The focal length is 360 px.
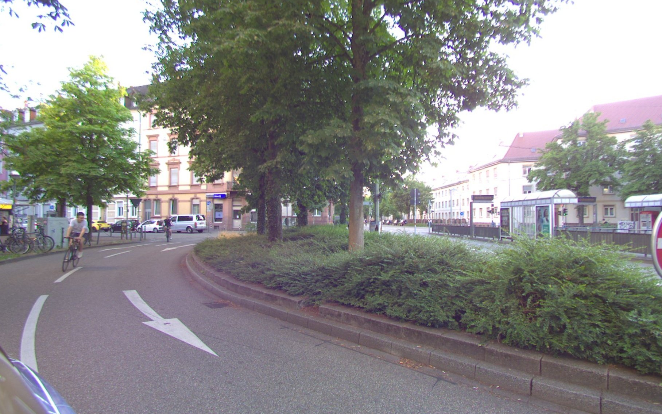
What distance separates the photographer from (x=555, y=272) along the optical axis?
4.03m

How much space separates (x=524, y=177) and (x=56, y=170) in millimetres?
55680

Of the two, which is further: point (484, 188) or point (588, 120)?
point (484, 188)

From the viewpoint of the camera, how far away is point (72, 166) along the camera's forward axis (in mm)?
23210

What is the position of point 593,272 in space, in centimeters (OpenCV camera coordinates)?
(272, 66, 375)

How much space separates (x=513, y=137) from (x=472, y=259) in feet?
205

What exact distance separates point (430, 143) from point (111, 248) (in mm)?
19250

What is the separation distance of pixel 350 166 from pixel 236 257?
3751 mm

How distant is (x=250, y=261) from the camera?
28.9 feet

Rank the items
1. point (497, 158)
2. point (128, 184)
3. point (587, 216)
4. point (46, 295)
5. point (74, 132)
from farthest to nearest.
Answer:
point (497, 158)
point (587, 216)
point (128, 184)
point (74, 132)
point (46, 295)

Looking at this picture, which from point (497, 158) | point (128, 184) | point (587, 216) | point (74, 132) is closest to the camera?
point (74, 132)

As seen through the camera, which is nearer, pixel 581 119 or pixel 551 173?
pixel 581 119

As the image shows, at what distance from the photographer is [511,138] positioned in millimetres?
60118

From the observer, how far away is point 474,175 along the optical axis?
65196mm

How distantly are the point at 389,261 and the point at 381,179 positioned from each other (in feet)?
9.96

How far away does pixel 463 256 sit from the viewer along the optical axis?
200 inches

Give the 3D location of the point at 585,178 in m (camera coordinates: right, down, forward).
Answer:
(30.89, -3.30, 43.99)

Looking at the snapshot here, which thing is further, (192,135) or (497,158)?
(497,158)

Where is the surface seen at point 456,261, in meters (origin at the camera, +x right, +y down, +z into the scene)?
(1.72, 0.73, 4.99)

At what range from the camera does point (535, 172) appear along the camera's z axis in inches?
1899

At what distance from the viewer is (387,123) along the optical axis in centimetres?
636

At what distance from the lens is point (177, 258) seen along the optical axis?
14883 millimetres

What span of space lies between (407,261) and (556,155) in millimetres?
50050
